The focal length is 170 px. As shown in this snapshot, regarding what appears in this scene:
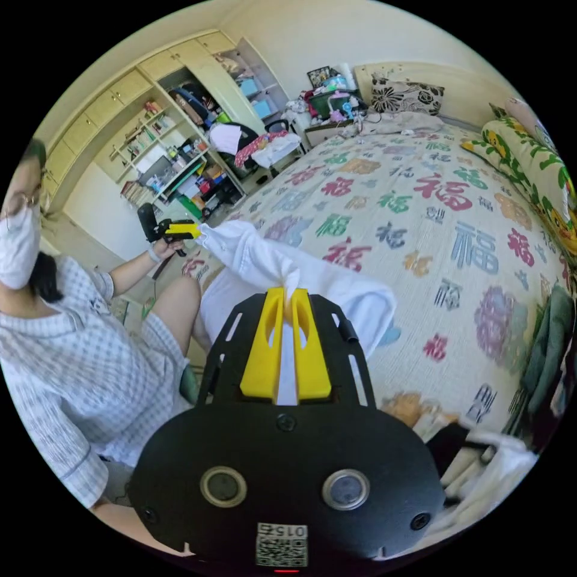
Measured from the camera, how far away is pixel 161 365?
0.39 m

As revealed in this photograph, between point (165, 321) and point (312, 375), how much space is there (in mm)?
659

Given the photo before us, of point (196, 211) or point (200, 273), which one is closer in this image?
point (200, 273)

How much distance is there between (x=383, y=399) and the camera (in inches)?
9.72

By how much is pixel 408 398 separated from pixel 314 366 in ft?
0.99

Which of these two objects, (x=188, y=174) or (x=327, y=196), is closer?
(x=327, y=196)

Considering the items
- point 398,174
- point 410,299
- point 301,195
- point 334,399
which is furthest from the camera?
point 301,195

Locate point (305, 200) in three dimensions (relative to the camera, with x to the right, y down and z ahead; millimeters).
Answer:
(62, -395, 642)

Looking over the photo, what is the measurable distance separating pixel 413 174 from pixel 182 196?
8.967 ft

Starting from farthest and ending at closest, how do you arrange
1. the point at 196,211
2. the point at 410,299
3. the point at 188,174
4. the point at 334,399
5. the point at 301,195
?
1. the point at 196,211
2. the point at 188,174
3. the point at 301,195
4. the point at 410,299
5. the point at 334,399

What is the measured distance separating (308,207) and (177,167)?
7.319 ft

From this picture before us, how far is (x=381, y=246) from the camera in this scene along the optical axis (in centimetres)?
39.1

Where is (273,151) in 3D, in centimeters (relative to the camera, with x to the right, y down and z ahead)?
(-14.4, -120.6, 111.0)

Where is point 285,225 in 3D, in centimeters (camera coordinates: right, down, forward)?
(-2.2, -26.5, 61.5)

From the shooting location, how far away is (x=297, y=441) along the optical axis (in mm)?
40

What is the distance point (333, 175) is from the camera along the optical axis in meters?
0.66

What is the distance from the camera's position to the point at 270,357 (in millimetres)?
71

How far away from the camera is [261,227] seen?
2.251ft

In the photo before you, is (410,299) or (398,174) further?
(398,174)

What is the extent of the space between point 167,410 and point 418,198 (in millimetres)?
963

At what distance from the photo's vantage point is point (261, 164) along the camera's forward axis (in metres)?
1.16

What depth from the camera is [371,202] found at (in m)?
0.48

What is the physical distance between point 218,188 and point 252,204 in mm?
1790
